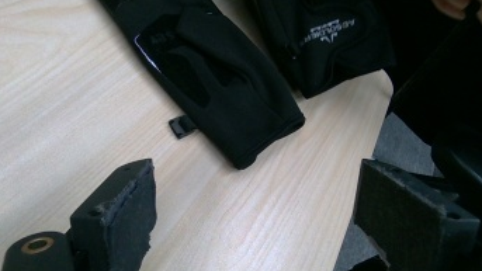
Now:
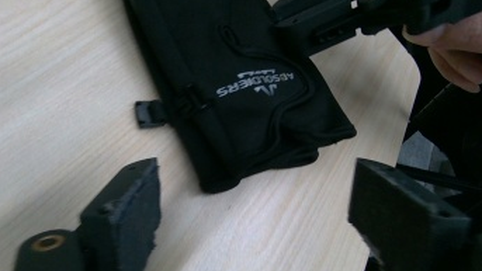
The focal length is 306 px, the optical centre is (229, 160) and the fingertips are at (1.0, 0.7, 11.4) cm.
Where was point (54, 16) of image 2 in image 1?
[61, 63]
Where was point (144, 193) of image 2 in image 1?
[137, 194]
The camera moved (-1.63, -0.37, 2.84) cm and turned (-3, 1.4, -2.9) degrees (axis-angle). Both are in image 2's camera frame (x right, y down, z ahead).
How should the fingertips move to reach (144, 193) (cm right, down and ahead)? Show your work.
In image 1: (137, 194)
Lens distortion: small
With the camera's turn undone = (137, 194) rotated by (3, -1.4, 2.9) degrees = (128, 173)
Shift in y = 173 - 193 = -20 px
Pixels from centre = 173 - 160 = 13 px
Depth = (focal length × move down - pixels from centre × move ahead) / shift = (306 × (-0.37) - 13 × 2.84) / (-20) = (-113.22 - 36.92) / (-20) = -150.14 / (-20) = 7.5 cm
Right of the camera = (x - centre x) × depth / focal length = (144 - 229) × 7.5 / 306 = -2.1 cm
Down from the camera = (y - centre y) × depth / focal length = (193 - 160) × 7.5 / 306 = 0.8 cm
From the fingertips = (right, down, depth) - fingertips = (-2.1, 0.8, 7.5) - (1.0, 0.7, 11.4) = (-3.1, 0.1, -3.9) cm
If I closed now, would that point be between the fingertips? maybe
